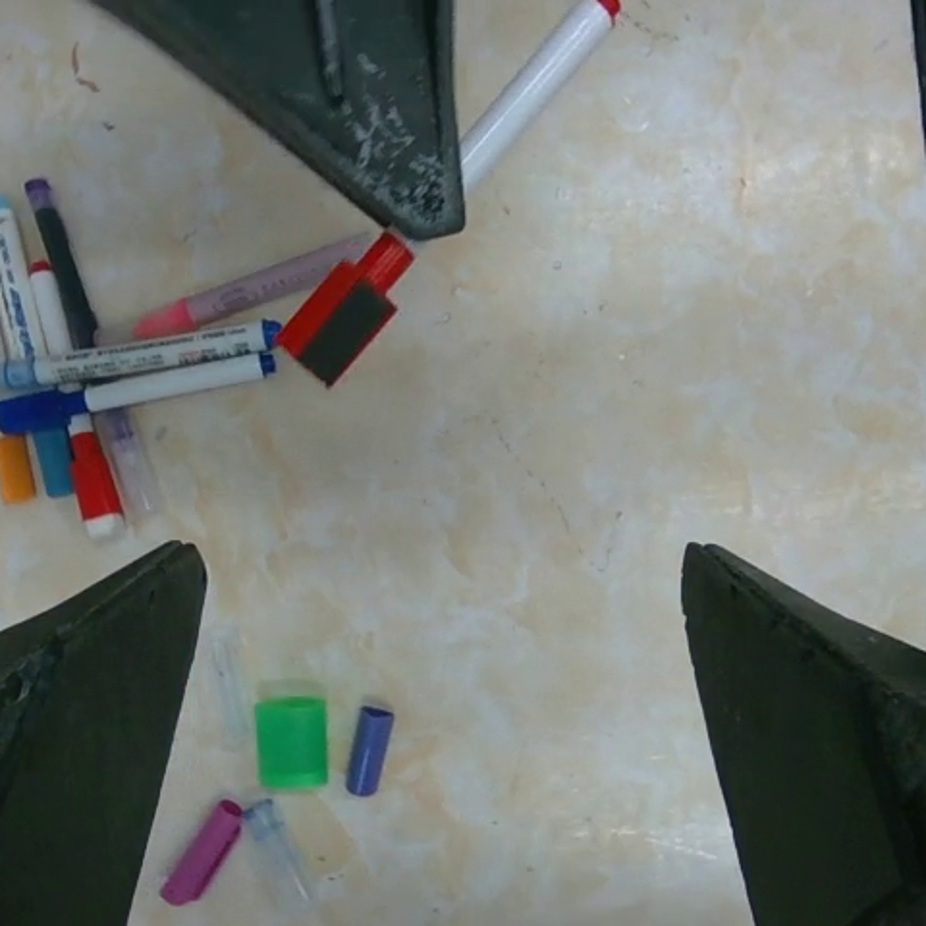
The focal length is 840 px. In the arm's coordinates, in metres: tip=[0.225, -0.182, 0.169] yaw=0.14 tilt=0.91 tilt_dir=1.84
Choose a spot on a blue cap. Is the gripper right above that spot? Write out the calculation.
Blue cap: pixel (373, 734)
Spot straight below the gripper: (512, 529)
Error right in the image ≈ -0.049 m
Error up in the image ≈ -0.075 m
Image right, in the arm's axes = (cos(yaw), sin(yaw)) = (cos(0.14), sin(0.14)) = (0.990, 0.140)
Image up, in the arm's axes = (-sin(yaw), cos(yaw)) = (-0.140, 0.990)
Move = error right * image right + error up * image up = -0.049 * (0.990, 0.140) + (-0.075) * (-0.140, 0.990) = (-0.038, -0.081) m
Target = tip + move = (0.225, -0.182) + (-0.038, -0.081) = (0.187, -0.263) m
Length of the move = sqrt((-0.038)^2 + (-0.081)^2) = 0.089 m
Lined up (within 0.02 m)? 0.089 >= 0.02, so no
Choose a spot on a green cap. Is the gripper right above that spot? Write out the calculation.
Green cap: pixel (292, 741)
Spot straight below the gripper: (512, 529)
Error right in the image ≈ -0.079 m
Error up in the image ≈ -0.078 m
Image right, in the arm's axes = (cos(yaw), sin(yaw)) = (cos(0.14), sin(0.14)) = (0.990, 0.140)
Image up, in the arm's axes = (-sin(yaw), cos(yaw)) = (-0.140, 0.990)
Move = error right * image right + error up * image up = -0.079 * (0.990, 0.140) + (-0.078) * (-0.140, 0.990) = (-0.067, -0.088) m
Target = tip + move = (0.225, -0.182) + (-0.067, -0.088) = (0.158, -0.270) m
Length of the move = sqrt((-0.067)^2 + (-0.088)^2) = 0.111 m
Lined up (within 0.02 m)? 0.111 >= 0.02, so no
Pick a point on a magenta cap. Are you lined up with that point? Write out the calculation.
Magenta cap: pixel (190, 878)
Spot straight below the gripper: (512, 529)
Error right in the image ≈ -0.118 m
Error up in the image ≈ -0.131 m
Image right, in the arm's axes = (cos(yaw), sin(yaw)) = (cos(0.14), sin(0.14)) = (0.990, 0.140)
Image up, in the arm's axes = (-sin(yaw), cos(yaw)) = (-0.140, 0.990)
Move = error right * image right + error up * image up = -0.118 * (0.990, 0.140) + (-0.131) * (-0.140, 0.990) = (-0.098, -0.146) m
Target = tip + move = (0.225, -0.182) + (-0.098, -0.146) = (0.127, -0.328) m
Length of the move = sqrt((-0.098)^2 + (-0.146)^2) = 0.176 m
Lined up (within 0.02 m)? 0.176 >= 0.02, so no
